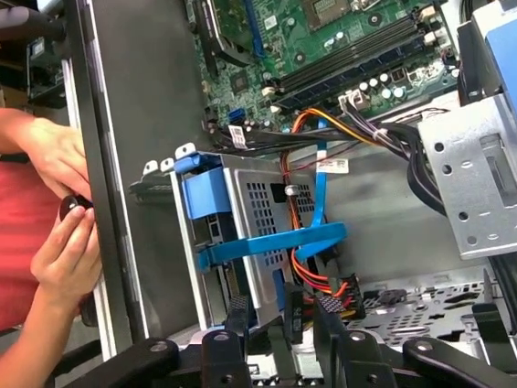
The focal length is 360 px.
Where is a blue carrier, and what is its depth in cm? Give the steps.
Position in the image: (209, 213)
Edges: (203, 172), (209, 215)
Size in pixels = √((209 − 203)² + (215 − 172)²) = 43 px
Physical size ≈ 2.7 cm
Distance = focal length × physical size ÷ size in pixels = 360 × 2.7 ÷ 43 = 22.6 cm
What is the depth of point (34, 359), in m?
0.568
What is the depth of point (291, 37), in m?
0.360
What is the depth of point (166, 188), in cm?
29.9
